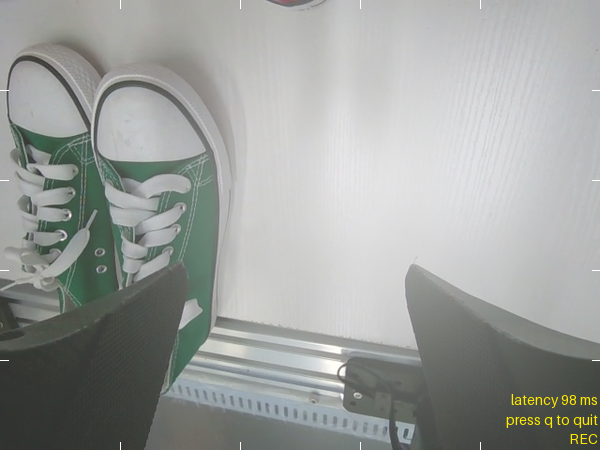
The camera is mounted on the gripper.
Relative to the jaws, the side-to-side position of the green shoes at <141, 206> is ten centimetres to the left.
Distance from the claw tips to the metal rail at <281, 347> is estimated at twenty-four centimetres.
